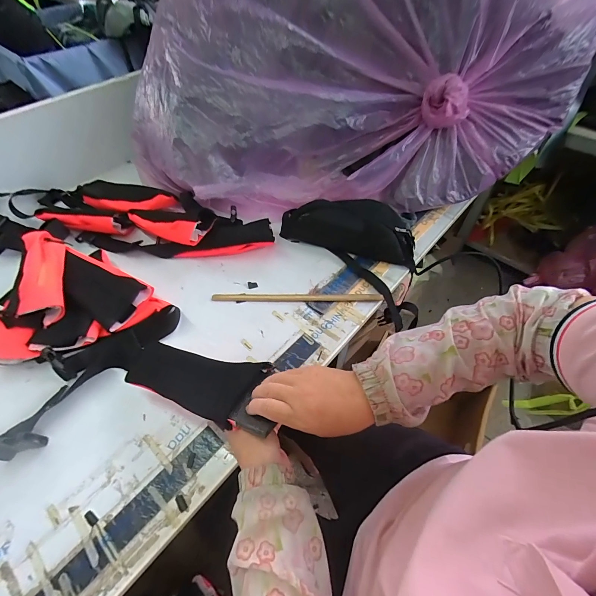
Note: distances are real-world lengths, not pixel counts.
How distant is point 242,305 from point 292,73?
1.715 ft

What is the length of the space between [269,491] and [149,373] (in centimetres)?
25.6

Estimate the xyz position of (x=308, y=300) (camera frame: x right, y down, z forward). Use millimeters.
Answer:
(20, 4, 588)

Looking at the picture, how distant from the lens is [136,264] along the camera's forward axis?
654 millimetres

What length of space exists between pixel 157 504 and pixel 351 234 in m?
0.570

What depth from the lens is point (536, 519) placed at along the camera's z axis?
20.6 centimetres

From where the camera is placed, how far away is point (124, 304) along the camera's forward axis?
549 millimetres

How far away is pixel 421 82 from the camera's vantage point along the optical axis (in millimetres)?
660

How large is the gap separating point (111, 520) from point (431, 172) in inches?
33.60

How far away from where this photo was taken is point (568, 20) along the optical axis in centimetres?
58.7

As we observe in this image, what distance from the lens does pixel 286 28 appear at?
0.641 meters

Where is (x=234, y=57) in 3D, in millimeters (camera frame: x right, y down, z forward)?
(-140, -528, 655)

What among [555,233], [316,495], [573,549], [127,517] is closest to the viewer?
[573,549]

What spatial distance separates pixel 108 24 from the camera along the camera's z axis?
1.483 metres

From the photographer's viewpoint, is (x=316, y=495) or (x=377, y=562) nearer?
(x=377, y=562)

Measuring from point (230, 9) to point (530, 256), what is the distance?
1.550 meters

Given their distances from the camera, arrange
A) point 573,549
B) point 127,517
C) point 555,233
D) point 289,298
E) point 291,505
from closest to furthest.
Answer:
point 573,549, point 291,505, point 127,517, point 289,298, point 555,233

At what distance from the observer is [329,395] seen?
1.048ft

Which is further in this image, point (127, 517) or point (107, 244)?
point (107, 244)

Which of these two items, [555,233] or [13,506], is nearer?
[13,506]

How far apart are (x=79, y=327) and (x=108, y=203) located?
0.353 meters

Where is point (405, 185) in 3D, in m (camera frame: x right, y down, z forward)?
(0.255, -0.266, 0.706)

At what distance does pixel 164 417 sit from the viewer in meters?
0.474
